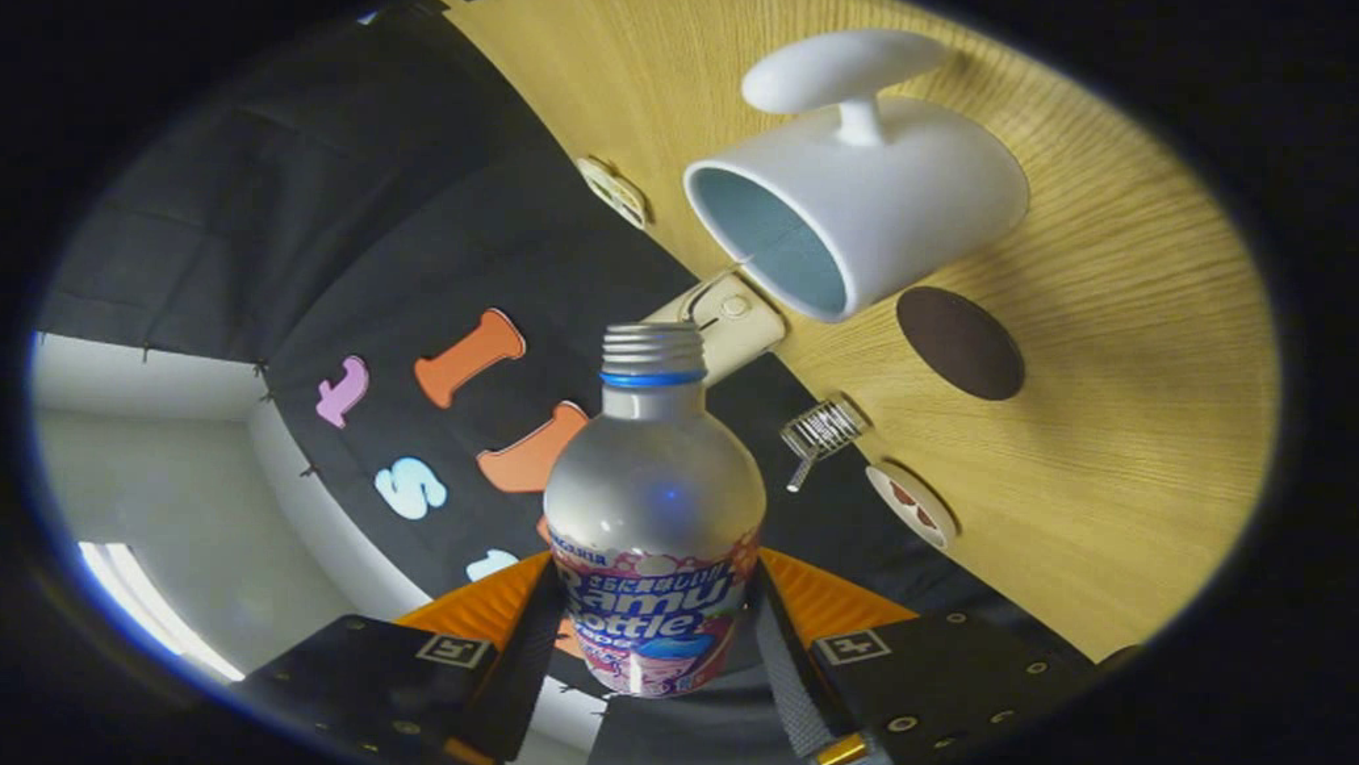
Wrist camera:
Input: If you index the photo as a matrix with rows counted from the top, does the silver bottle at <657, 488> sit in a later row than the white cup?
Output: Yes.
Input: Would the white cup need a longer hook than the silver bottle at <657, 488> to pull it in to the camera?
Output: No.
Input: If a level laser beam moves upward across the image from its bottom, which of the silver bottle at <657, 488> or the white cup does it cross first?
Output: The silver bottle.
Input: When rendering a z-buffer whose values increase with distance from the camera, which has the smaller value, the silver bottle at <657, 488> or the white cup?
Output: The white cup.
